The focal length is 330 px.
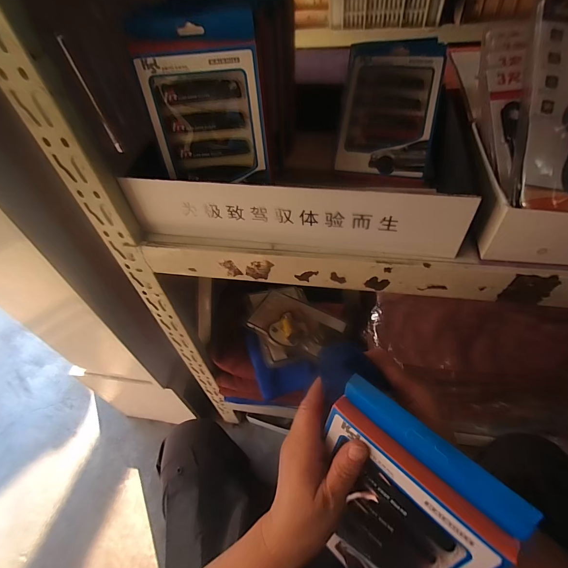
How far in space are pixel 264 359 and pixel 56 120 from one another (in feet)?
1.658

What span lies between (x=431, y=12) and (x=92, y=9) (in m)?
0.979

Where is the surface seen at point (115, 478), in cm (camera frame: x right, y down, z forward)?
(-48.3, 56.0, 93.5)

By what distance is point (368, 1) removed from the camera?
38.81 inches

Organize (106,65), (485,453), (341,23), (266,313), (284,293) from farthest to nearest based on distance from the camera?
(341,23), (284,293), (266,313), (485,453), (106,65)

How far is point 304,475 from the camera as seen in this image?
0.245m

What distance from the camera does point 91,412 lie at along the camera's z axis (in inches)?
40.23

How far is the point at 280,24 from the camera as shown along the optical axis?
429 mm

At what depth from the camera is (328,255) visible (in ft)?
1.295

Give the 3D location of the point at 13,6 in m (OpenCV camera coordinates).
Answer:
(-0.207, -0.212, 0.259)

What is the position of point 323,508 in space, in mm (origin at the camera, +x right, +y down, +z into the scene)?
(29, 165, 236)

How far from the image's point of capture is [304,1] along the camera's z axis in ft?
3.677

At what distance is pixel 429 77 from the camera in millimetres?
461

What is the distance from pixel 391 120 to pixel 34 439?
1257 mm

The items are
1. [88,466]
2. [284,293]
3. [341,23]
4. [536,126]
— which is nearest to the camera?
[536,126]

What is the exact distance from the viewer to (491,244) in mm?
345

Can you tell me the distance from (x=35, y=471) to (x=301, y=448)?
40.75 inches

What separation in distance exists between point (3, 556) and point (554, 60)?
4.587ft

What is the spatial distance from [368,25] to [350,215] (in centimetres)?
100.3

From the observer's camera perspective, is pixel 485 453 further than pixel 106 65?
Yes

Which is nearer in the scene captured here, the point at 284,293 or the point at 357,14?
the point at 284,293

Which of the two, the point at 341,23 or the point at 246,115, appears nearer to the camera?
the point at 246,115

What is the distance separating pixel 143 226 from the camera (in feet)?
1.408
